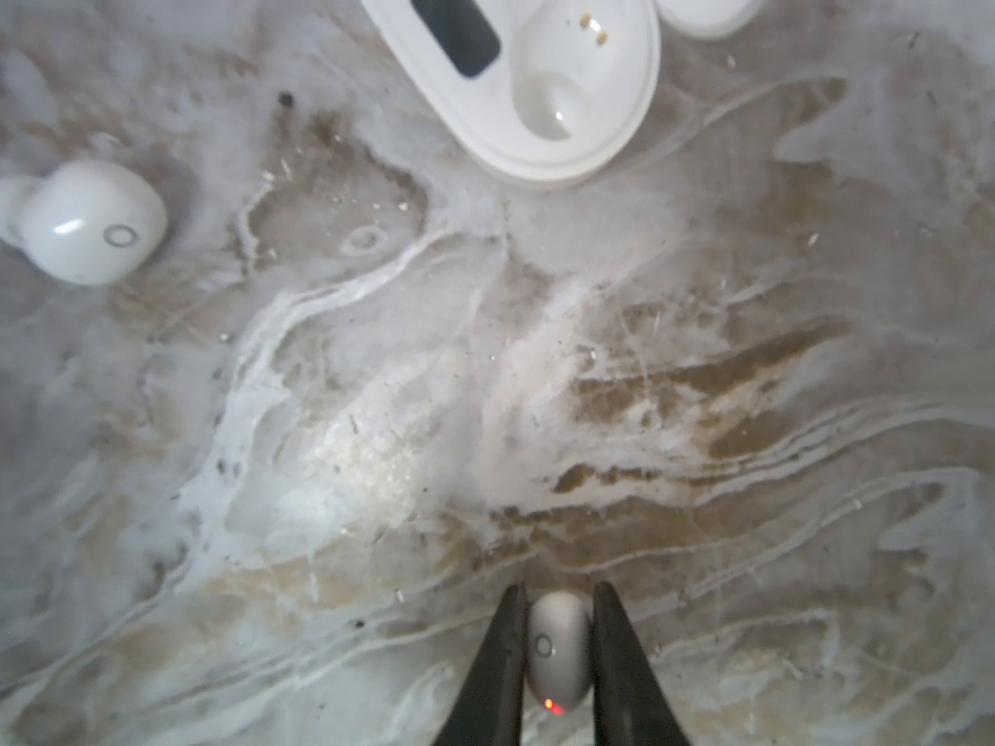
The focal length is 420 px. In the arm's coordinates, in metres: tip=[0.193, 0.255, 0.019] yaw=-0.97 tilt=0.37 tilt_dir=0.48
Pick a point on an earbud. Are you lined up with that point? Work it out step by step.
Earbud: at (86, 219)
Spot straight below the gripper: (554, 607)
Gap right in the picture ≈ -0.079 m
Gap up in the picture ≈ 0.075 m
Picture right, in the arm's axes = (cos(yaw), sin(yaw)) = (cos(-0.97), sin(-0.97)) = (0.565, -0.825)
Picture up, in the arm's axes = (-sin(yaw), cos(yaw)) = (0.825, 0.565)
Move = gap right * picture right + gap up * picture up = -0.079 * (0.565, -0.825) + 0.075 * (0.825, 0.565) = (0.017, 0.108) m
New position = tip + move = (0.193, 0.255) + (0.017, 0.108) = (0.210, 0.363) m
Length of the move = sqrt(0.017^2 + 0.108^2) = 0.109 m
Lined up (within 0.02 m)? 0.109 >= 0.02, so no
